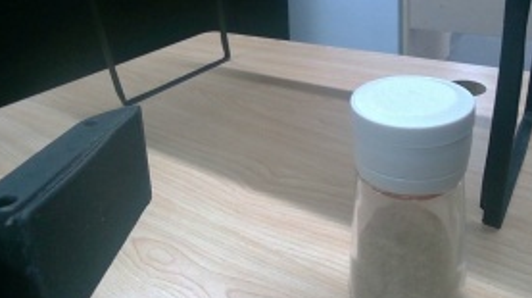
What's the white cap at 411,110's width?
Somewhere near 6.4cm.

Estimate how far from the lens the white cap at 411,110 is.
Close to 23.3cm.

